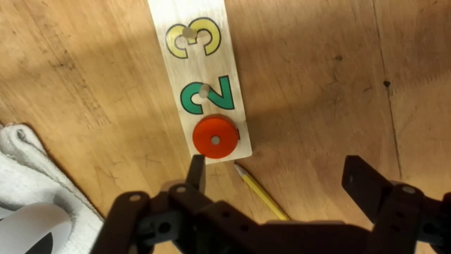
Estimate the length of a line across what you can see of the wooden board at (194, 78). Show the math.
Actual span ≈ 5.3 cm
Edges: (170, 83), (237, 71)
Span in pixels = √((237 - 170)² + (83 - 71)²) = 68 px
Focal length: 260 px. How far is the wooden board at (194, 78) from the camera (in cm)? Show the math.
Depth = focal length × actual span / span in pixels = 260 × 5.3 / 68 = 20.3 cm
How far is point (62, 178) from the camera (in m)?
0.235
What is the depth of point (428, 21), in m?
0.198
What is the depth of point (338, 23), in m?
0.199
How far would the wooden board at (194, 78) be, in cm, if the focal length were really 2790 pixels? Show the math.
Depth = focal length × actual span / span in pixels = 2790 × 5.3 / 68 = 217.5 cm
